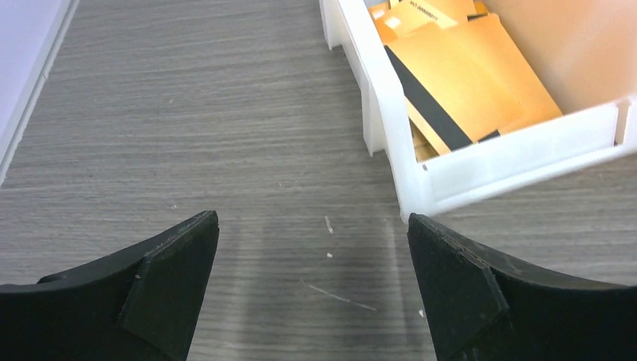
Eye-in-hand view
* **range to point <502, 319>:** 0.076 m
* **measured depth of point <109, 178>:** 0.225 m
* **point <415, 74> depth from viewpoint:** 0.197 m
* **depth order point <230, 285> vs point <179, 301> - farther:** point <230, 285>
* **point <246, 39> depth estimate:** 0.256 m
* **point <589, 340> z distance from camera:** 0.056 m
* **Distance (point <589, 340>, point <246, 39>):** 0.266 m
